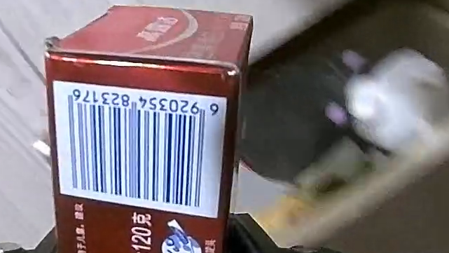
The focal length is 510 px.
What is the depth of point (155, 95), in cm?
8.5
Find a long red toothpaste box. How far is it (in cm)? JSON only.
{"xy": [146, 86], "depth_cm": 8.5}
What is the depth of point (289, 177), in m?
0.424
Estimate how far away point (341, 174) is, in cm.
39.3
